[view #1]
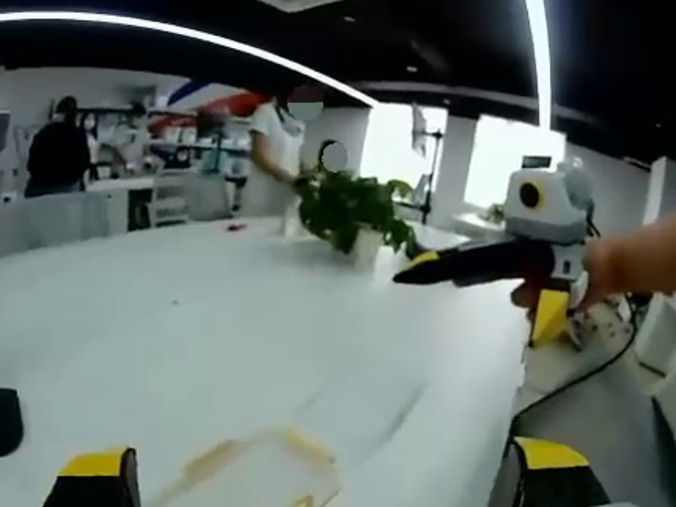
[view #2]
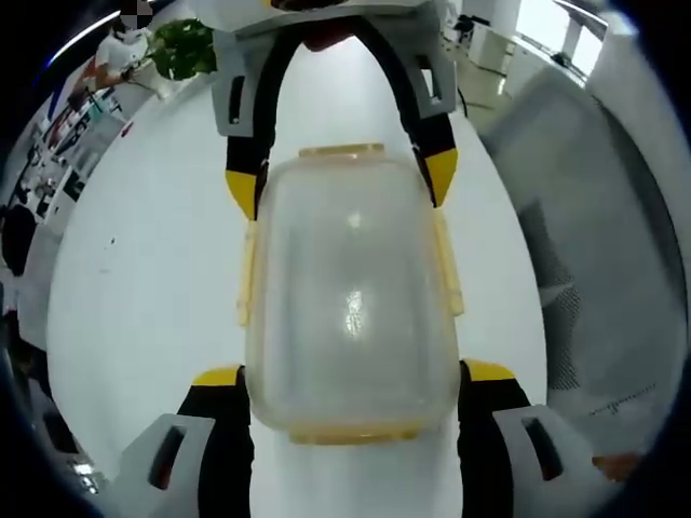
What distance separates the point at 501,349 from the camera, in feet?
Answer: 0.5 ft
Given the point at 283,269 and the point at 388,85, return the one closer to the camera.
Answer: the point at 283,269
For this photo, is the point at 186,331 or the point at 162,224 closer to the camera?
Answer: the point at 186,331
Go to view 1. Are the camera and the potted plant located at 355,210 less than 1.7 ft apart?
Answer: nope
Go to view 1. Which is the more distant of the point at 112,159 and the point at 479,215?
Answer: the point at 479,215
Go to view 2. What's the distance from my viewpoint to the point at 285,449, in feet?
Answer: 0.4 ft
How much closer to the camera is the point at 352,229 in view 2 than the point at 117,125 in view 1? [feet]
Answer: 11.1 ft
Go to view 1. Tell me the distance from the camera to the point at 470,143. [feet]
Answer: 17.3 ft
